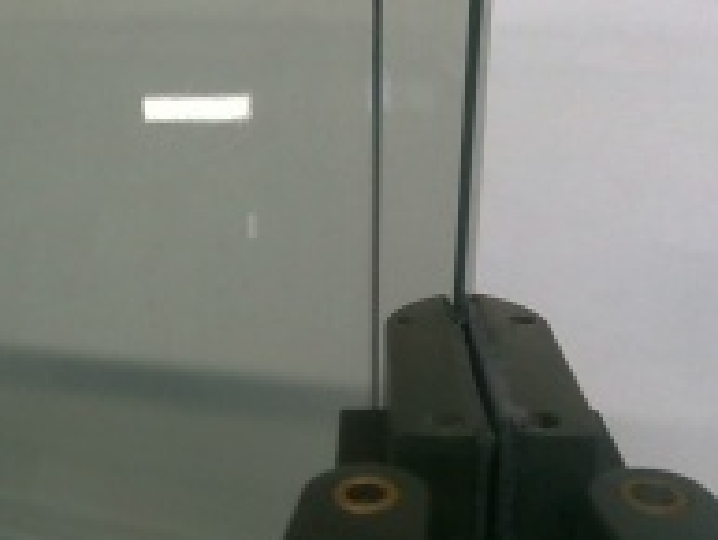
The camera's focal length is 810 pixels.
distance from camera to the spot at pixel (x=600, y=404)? 185 mm
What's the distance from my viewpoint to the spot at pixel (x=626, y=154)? 215 mm
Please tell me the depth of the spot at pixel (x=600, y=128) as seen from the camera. 221 mm
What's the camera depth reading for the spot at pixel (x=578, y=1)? 242 mm
